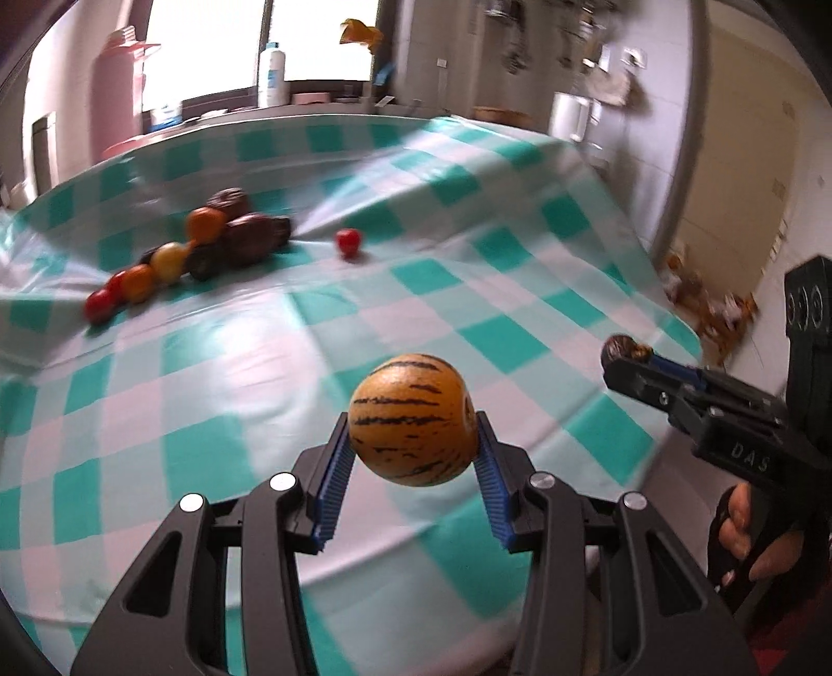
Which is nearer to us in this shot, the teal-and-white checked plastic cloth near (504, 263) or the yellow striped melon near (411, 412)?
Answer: The yellow striped melon.
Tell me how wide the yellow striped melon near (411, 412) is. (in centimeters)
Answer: 4.2 cm.
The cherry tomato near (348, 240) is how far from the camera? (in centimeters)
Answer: 32.8 cm.
